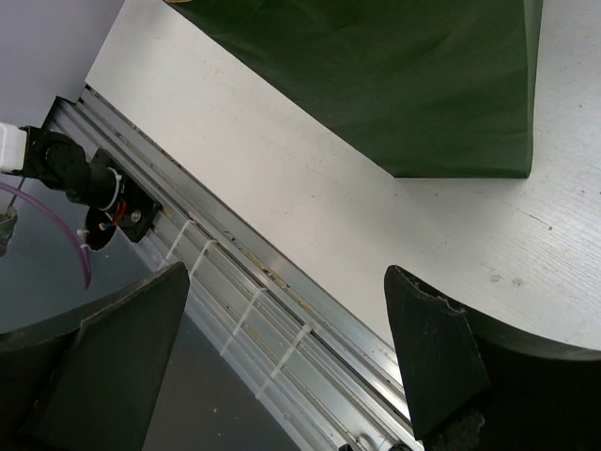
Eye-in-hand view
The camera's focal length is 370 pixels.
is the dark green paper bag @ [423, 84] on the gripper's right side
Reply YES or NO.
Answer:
YES.
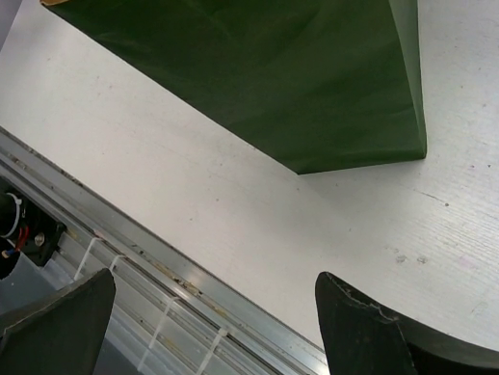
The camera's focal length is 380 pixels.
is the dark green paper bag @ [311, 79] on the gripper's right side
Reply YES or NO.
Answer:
YES.
